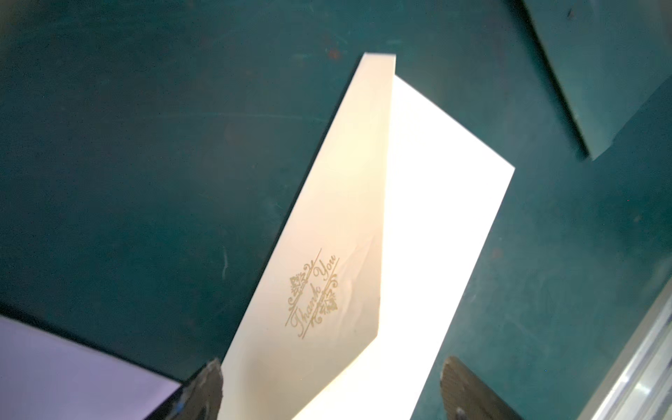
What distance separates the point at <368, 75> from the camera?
~11.8 cm
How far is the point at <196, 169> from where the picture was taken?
~10.5 cm
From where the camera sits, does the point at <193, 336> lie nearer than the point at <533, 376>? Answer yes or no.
yes
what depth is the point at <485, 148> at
~14.0 cm
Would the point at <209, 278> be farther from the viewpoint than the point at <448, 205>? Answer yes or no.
no
